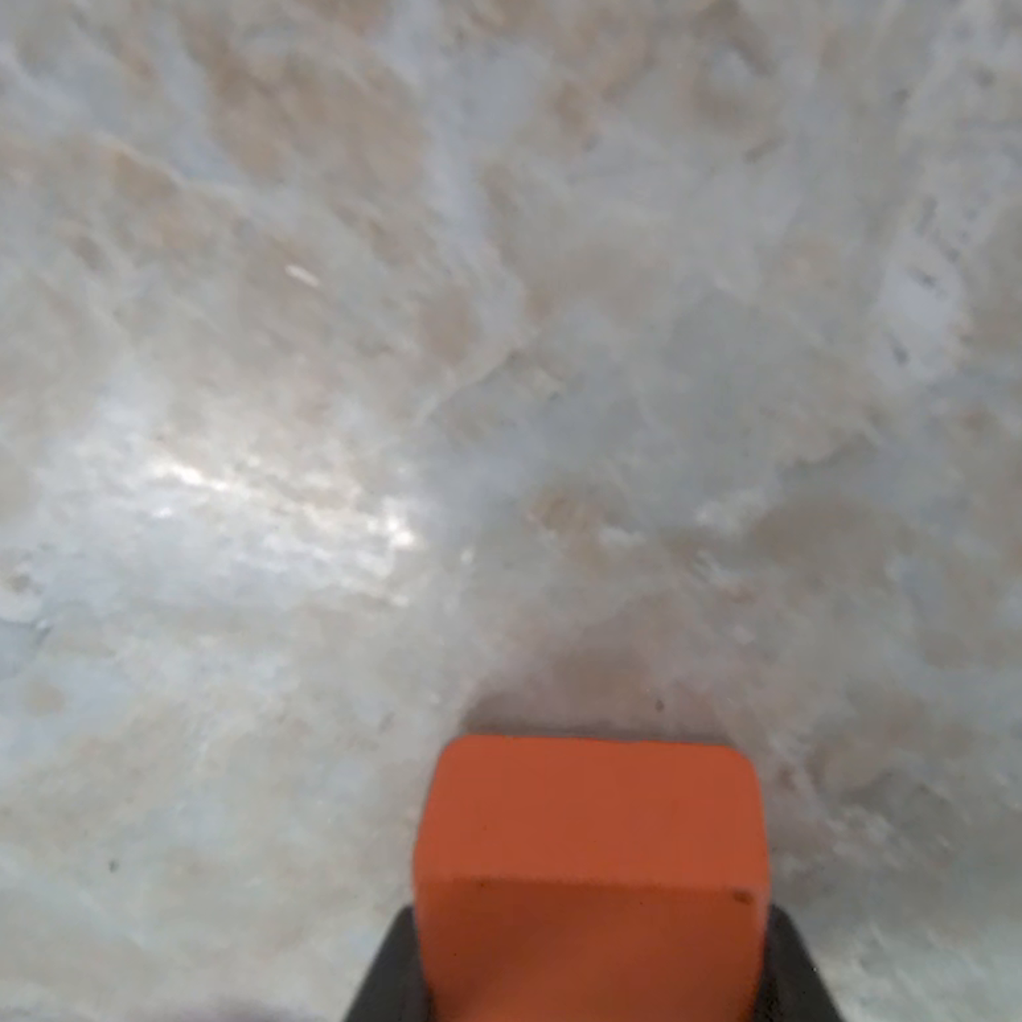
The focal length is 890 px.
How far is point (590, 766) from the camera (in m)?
0.083
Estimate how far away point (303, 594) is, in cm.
8.4
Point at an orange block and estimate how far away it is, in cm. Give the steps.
Pixel: (587, 849)
Edges: (430, 989), (755, 989)
Size in the image = 755 - 430 = 325 px
Physical size: about 2.9 cm
Distance = focal length * physical size / size in the image = 890 * 2.9 / 325 = 7.9 cm
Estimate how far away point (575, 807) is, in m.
0.079
